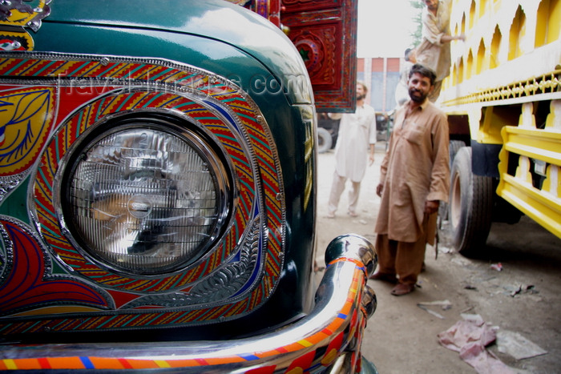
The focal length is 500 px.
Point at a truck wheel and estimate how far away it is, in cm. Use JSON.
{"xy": [469, 206], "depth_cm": 445.2}
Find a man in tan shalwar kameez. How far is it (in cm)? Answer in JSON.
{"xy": [411, 184], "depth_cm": 379.5}
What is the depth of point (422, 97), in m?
3.791
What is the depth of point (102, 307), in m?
1.823
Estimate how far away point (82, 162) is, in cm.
177.3
